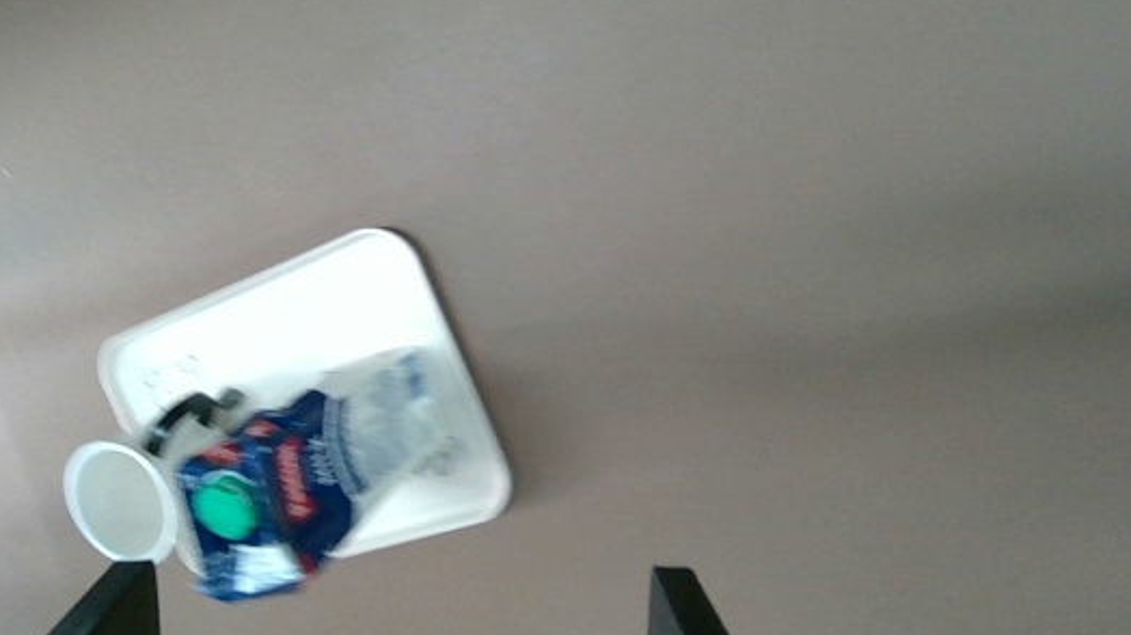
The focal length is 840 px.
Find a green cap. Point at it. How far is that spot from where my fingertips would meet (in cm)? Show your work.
Where the fingertips would meet: pixel (412, 588), depth: about 16.4 cm
Green cap: pixel (225, 506), depth: about 41.5 cm
Ahead = object depth - fingertip depth = 41.5 - 16.4 = 25.1 cm
Right of the fingertips: about -11.0 cm
Down from the fingertips: about 5.1 cm
Distance = sqrt(ahead^2 + right^2 + down^2) = sqrt(25.1^2 + (-11.0)^2 + 5.1^2) = 27.9 cm
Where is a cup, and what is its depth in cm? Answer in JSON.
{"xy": [119, 480], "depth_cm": 64.1}
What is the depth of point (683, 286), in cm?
51.2
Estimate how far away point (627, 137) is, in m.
0.504
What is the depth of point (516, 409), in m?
0.568
